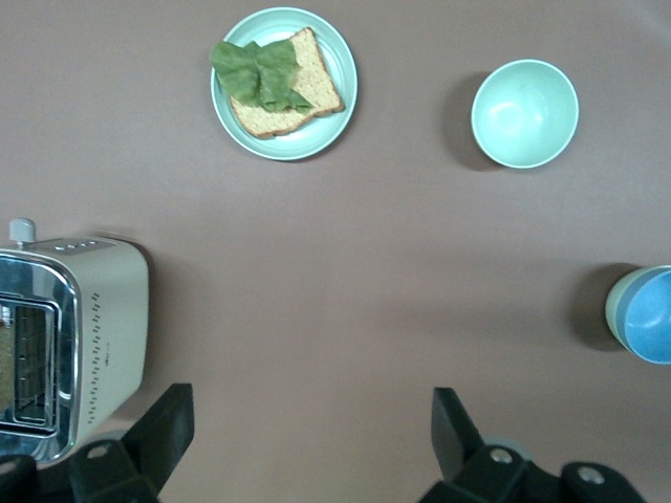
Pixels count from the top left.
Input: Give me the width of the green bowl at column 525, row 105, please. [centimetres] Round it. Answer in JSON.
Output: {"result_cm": 13}
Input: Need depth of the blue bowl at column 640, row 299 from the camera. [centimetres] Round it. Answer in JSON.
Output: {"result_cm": 57}
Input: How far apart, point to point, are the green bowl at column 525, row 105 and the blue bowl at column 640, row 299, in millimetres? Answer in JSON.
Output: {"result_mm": 317}
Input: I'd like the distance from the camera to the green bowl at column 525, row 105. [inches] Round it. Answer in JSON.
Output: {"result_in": 22}
